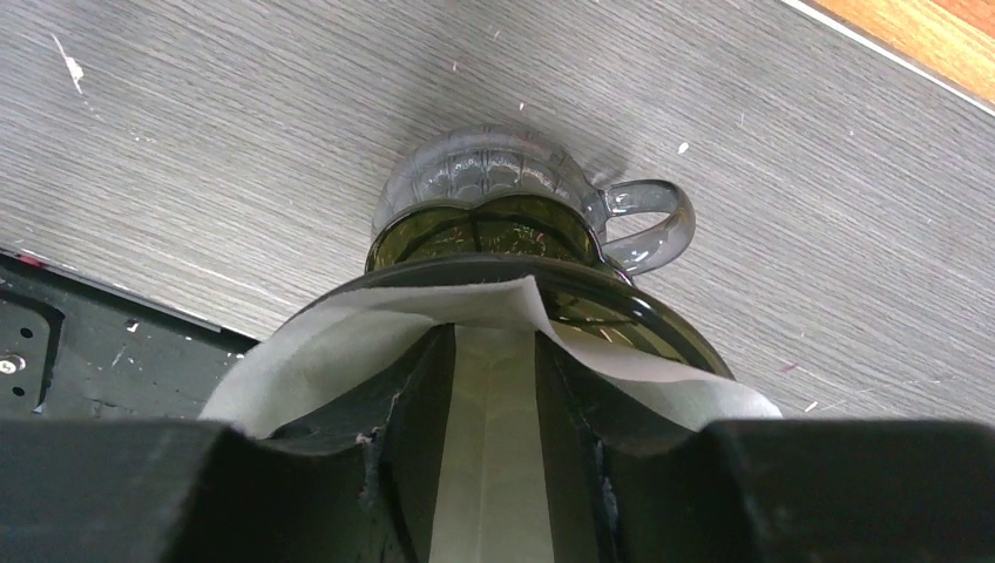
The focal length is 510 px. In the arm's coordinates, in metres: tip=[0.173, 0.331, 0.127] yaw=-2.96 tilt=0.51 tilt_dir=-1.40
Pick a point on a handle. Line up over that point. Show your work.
Handle: at (648, 249)
Spot straight below the gripper: (494, 232)
Gap right in the image ~ 0.057 m
Gap up in the image ~ 0.015 m (as if seen from straight overhead; perspective puts the point's pixel below the landing spot)
Image right, in the arm's axes = (cos(yaw), sin(yaw)) = (cos(-2.96), sin(-2.96)) = (-0.984, -0.181)
Image up, in the arm's axes = (-sin(yaw), cos(yaw)) = (0.181, -0.984)
Move = gap right * image right + gap up * image up = 0.057 * (-0.984, -0.181) + 0.015 * (0.181, -0.984) = (-0.053, -0.025) m
Target = tip + move = (0.173, 0.331) + (-0.053, -0.025) = (0.120, 0.306) m
Distance to move = sqrt((-0.053)**2 + (-0.025)**2) = 0.059 m
Lined up before moving (within 0.02 m)? 0.059 >= 0.02, so no
